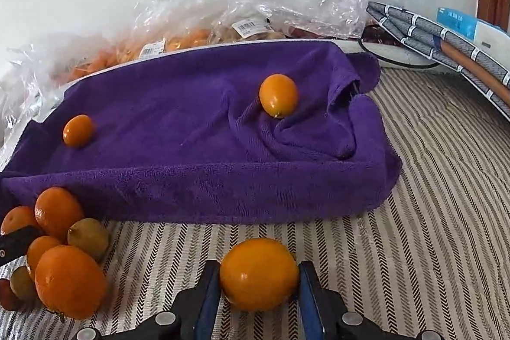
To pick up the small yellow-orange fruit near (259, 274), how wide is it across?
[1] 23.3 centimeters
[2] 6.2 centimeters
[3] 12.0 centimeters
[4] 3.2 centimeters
4
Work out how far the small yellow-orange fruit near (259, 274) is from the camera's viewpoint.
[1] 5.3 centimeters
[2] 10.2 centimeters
2
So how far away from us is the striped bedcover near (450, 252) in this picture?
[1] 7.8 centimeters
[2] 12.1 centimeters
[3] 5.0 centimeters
2
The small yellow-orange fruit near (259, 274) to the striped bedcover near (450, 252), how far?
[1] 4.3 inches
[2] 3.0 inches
1
